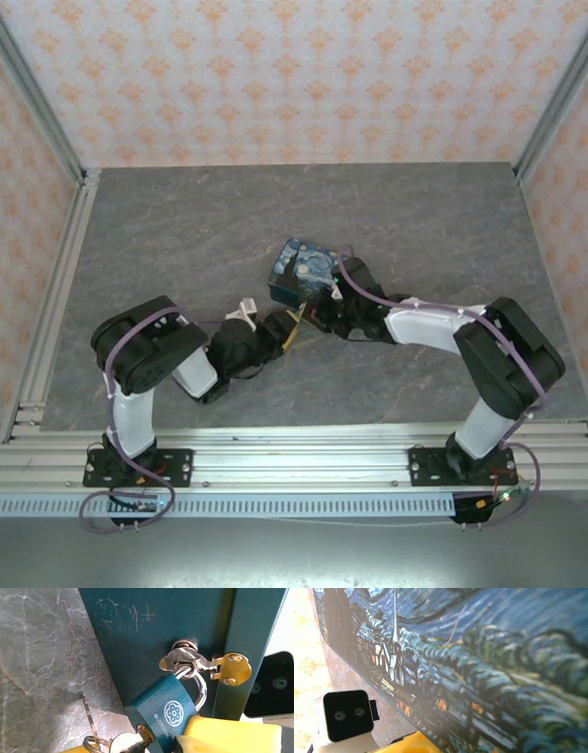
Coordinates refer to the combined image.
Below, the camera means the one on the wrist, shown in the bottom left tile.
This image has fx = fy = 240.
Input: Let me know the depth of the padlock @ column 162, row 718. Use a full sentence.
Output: Along the camera's viewing axis, the padlock @ column 162, row 718 is 9.3cm out.
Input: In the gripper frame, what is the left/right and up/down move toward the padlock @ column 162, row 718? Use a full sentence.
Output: For a straight-on approach to the padlock @ column 162, row 718, shift the end effector 1.1cm to the right and 1.1cm up.
